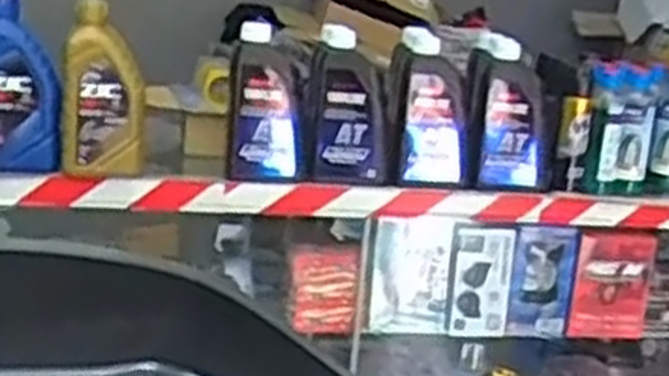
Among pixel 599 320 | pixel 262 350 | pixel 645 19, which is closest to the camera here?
pixel 262 350

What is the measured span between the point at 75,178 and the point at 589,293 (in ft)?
2.668

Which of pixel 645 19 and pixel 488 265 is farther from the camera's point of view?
pixel 645 19

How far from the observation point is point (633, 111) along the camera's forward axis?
5.424 ft

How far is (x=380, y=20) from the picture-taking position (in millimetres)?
2784

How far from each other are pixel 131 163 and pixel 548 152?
618 mm

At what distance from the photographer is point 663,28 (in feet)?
8.903

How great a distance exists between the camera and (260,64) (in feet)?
5.158

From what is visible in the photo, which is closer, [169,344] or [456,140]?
[169,344]

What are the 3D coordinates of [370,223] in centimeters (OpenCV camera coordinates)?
(5.4, 5.3, 164.5)

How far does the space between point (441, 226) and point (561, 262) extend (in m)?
0.212

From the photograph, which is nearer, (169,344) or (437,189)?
(169,344)

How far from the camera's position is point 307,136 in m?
1.587

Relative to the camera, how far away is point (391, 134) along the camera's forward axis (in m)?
1.614

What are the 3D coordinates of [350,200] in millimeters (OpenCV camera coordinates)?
(24, 18, 1623)

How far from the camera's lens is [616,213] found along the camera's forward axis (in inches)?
66.09

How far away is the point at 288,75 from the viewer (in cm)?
156.2

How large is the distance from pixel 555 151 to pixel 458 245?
0.207 metres

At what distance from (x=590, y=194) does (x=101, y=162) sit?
735mm

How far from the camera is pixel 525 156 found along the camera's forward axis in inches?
64.90

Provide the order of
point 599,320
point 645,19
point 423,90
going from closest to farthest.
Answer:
point 423,90 < point 599,320 < point 645,19

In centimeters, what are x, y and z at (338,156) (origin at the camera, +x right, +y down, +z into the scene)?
(0.6, -4.7, 160.4)

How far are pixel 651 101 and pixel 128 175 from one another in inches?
31.45
